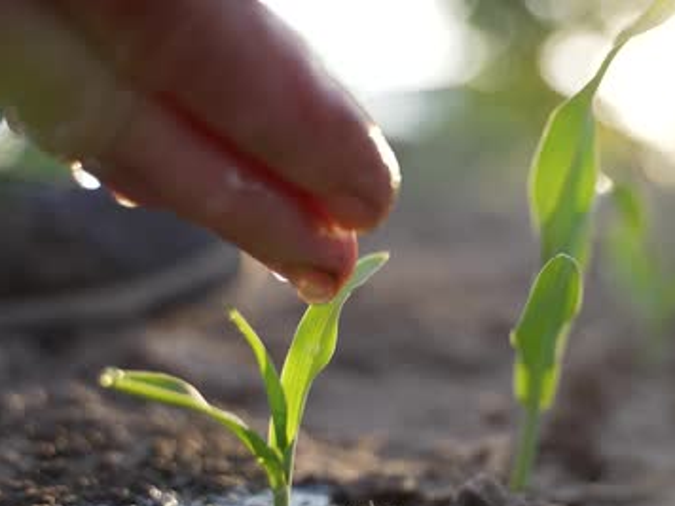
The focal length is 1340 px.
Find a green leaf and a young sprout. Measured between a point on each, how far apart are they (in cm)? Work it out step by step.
Green leaf: pixel (319, 342), depth ≈ 20.8 cm
Young sprout: pixel (275, 389), depth ≈ 20.1 cm
Offset across the image ≈ 0.9 cm
Depth offset = 20.8 - 20.1 = 0.7 cm
Total distance = √(offset across the image² + depth offset²) = √(0.9² + 0.7²) = 1.1 cm
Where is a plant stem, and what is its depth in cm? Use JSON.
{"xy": [526, 451], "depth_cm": 24.9}
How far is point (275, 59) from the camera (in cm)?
18.0
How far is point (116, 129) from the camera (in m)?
0.18
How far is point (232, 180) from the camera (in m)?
0.18
